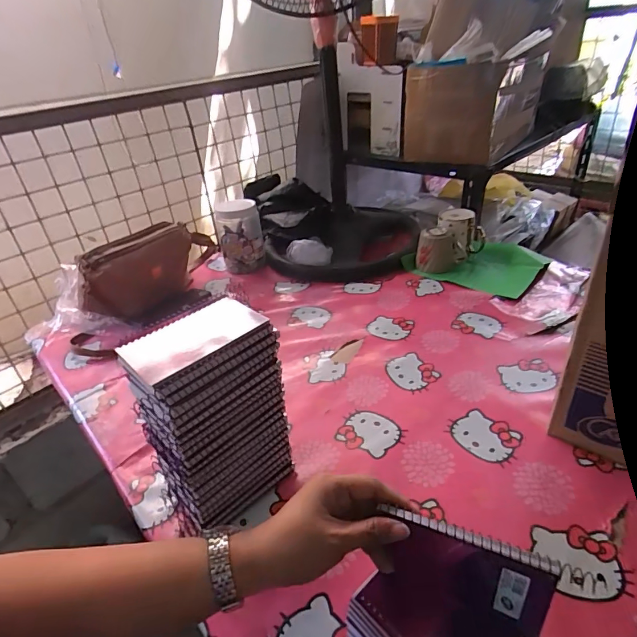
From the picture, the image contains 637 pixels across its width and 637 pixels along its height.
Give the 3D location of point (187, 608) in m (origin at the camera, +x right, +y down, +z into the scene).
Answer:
(-0.095, 0.211, 0.310)

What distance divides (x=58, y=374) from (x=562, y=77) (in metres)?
1.52

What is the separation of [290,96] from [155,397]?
108.1 centimetres

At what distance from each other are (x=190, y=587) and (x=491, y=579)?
225 millimetres

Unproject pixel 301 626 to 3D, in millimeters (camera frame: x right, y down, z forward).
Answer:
(-16, 286, 396)

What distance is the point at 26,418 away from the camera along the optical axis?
953 mm

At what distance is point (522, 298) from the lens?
0.80m

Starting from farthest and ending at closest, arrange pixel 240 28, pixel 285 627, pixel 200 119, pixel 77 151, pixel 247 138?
pixel 240 28 > pixel 247 138 > pixel 200 119 > pixel 77 151 > pixel 285 627

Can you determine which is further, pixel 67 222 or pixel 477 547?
pixel 67 222

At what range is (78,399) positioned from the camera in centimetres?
70.3

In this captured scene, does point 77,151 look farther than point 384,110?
No

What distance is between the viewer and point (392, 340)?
29.59 inches

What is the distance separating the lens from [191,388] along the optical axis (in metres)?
0.39

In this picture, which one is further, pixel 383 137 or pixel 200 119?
pixel 383 137

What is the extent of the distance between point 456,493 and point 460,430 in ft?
0.32

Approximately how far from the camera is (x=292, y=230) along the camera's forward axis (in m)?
1.01

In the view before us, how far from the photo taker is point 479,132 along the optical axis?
0.96 m

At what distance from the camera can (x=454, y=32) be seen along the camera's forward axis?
1105mm

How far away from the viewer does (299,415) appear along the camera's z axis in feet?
2.05

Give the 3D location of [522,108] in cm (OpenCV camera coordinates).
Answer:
(51.2, -52.6, 107.0)

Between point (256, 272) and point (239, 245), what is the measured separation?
0.08 metres

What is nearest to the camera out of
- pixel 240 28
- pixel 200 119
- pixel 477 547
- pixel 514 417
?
pixel 477 547

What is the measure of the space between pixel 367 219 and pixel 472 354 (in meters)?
0.52
